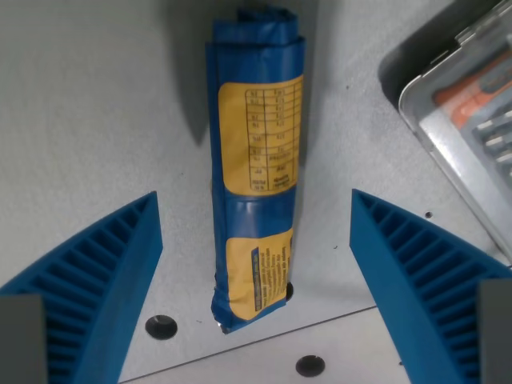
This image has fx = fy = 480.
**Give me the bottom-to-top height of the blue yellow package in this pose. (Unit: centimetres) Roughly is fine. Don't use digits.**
three centimetres

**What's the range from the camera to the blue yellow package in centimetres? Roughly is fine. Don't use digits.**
eighteen centimetres

